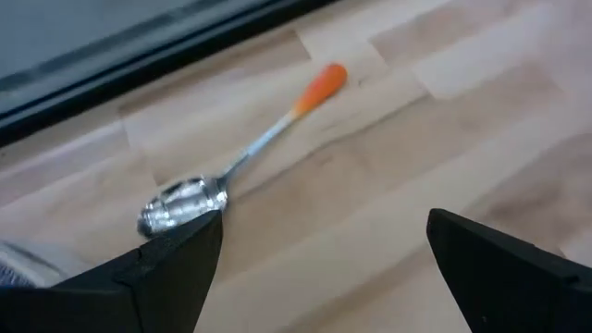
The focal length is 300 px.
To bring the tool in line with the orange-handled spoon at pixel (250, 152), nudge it left.
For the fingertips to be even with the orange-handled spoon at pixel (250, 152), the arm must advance 12.5cm.
